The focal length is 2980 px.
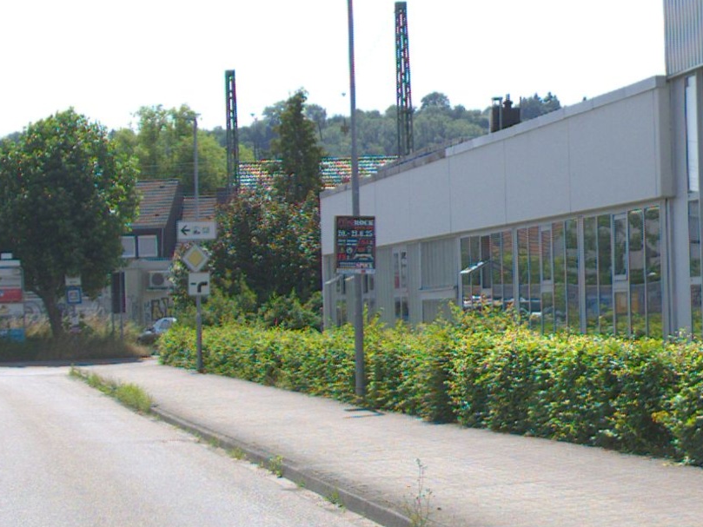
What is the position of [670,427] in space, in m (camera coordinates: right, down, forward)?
(2.85, 1.45, 26.50)

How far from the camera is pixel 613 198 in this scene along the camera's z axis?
4207 cm

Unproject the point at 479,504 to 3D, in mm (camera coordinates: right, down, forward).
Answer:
(929, 1755, 21692)

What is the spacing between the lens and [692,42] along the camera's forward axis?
3739 cm

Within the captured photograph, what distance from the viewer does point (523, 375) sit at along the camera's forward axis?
33641 mm

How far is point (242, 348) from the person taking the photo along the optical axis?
73649mm

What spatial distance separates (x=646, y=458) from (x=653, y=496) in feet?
14.4

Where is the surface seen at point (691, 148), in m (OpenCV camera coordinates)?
(4.29, -1.44, 37.53)

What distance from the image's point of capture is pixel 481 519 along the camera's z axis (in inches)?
800

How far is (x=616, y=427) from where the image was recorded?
2873 centimetres

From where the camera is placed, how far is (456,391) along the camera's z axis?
3702 cm

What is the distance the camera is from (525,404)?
1317 inches

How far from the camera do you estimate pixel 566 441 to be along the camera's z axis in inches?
1168

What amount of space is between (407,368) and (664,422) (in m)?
17.4
